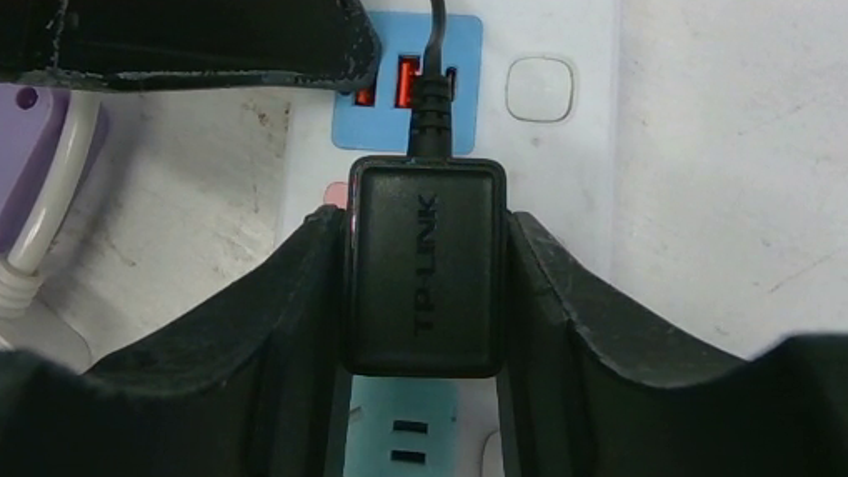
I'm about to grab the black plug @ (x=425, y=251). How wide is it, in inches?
1.0 inches.
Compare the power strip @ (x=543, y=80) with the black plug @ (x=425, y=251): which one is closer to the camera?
The black plug.
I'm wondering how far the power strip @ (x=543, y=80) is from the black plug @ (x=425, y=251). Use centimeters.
6.4 centimeters.
